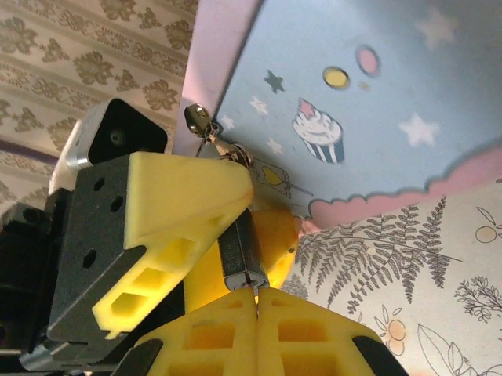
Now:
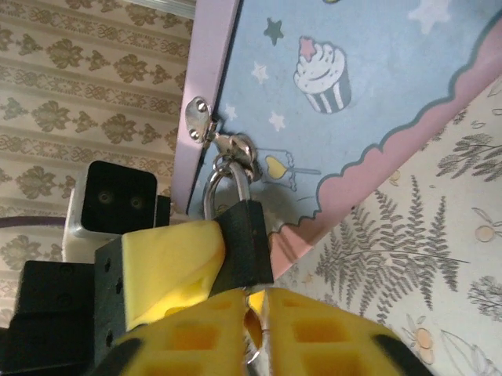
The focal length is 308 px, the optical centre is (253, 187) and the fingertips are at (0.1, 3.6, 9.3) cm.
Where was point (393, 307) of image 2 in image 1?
[367, 296]
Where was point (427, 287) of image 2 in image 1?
[410, 280]
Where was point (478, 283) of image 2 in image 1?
[469, 282]
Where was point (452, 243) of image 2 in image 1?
[446, 239]
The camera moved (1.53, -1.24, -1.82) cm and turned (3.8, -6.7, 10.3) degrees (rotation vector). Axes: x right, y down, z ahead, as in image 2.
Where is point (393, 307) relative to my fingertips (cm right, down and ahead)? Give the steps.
Match in image 1: (367, 296)
Lens distortion: small
Corrected for the turn = (367, 296) rotated by (-3.8, 6.7, -10.3) degrees = (435, 299)
Shift in x = 435 − 393 = 42 px
Pixels from centre = 435 − 253 = 182 px
Depth = (focal length × move right − pixels from centre × move ahead) ÷ shift = (308 × 1.53 − 182 × (-1.82)) ÷ 42 = (471.24 − (-331.24)) ÷ 42 = 802.48 ÷ 42 = 19.1 cm
Right of the camera = (x − centre x) × depth ÷ focal length = (393 − 253) × 19.1 ÷ 308 = 8.7 cm
Down from the camera = (y − centre y) × depth ÷ focal length = (307 − 187) × 19.1 ÷ 308 = 7.4 cm
Offset = (right, down, depth) − fingertips = (8.7, 7.4, 19.1) − (0.1, 3.6, 9.3) = (8.6, 3.8, 9.8) cm
Between the fingers? no
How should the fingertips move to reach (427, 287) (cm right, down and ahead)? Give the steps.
Match in image 1: (410, 280)
Lens distortion: small
Corrected for the turn = (410, 280) rotated by (-3.8, 6.7, -10.3) degrees = (480, 274)
Shift in x = 480 − 427 = 53 px
Pixels from centre = 480 − 253 = 227 px
Depth = (focal length × move right − pixels from centre × move ahead) ÷ shift = (308 × 1.53 − 227 × (-1.82)) ÷ 53 = (471.24 − (-413.14)) ÷ 53 = 884.38 ÷ 53 = 16.7 cm
Right of the camera ≈ 9.6 cm
Down from the camera ≈ 5.5 cm
Offset = (right, down, depth) − fingertips = (9.6, 5.5, 16.7) − (0.1, 3.6, 9.3) = (9.5, 1.9, 7.4) cm
Between the fingers? no
